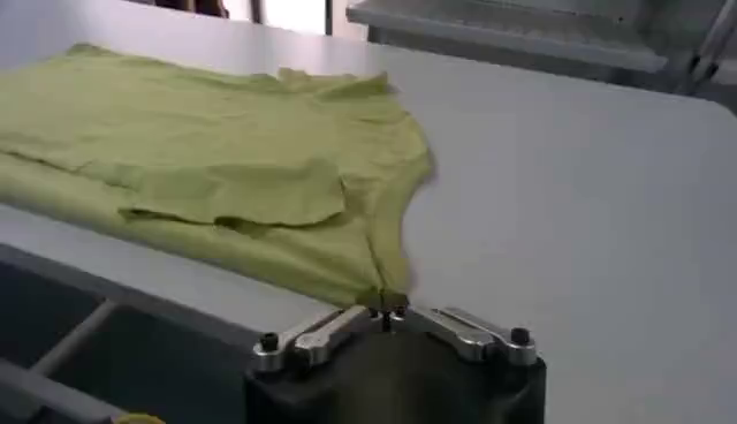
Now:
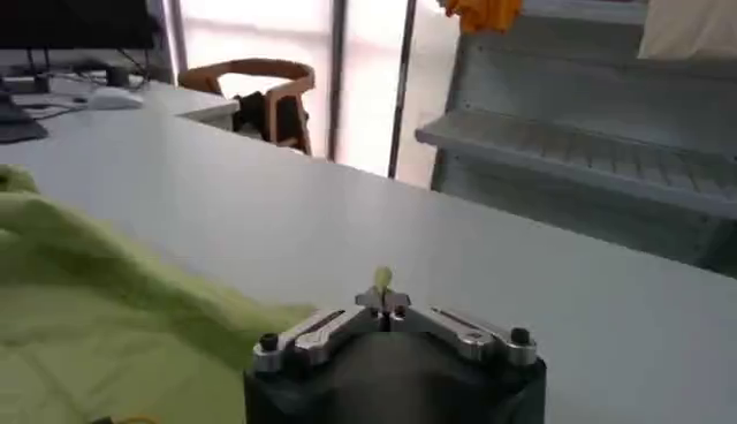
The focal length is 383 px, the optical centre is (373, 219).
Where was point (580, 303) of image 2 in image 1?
[492, 99]
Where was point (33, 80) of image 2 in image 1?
out of view
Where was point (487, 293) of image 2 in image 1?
[425, 97]
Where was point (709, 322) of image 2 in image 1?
[576, 103]
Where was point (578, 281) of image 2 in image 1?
[490, 88]
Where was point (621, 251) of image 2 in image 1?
[522, 72]
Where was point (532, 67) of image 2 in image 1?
out of view
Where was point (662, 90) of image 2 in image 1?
out of view
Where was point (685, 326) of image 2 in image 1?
[560, 106]
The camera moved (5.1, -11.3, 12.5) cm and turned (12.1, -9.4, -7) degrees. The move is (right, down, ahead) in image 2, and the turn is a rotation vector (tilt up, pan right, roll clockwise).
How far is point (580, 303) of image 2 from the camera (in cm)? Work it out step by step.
Match in image 1: (492, 99)
Lens distortion: small
Without the rotation = (492, 99) rotated by (-12.1, 9.4, 7) degrees = (568, 198)
Parallax in y = 198 − 303 = -105 px
Pixels from centre = 198 − 219 = -21 px
Depth = (focal length × move down − pixels from centre × move ahead) / parallax = (383 × (-11.3) − (-21) × 12.5) / (-105) = (-4327.9 − (-262.5)) / (-105) = -4065.4 / (-105) = 38.7 cm
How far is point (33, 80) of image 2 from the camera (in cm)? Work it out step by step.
Match in image 1: out of view, so can't triangulate
Depth by eye ≈ 92.8 cm
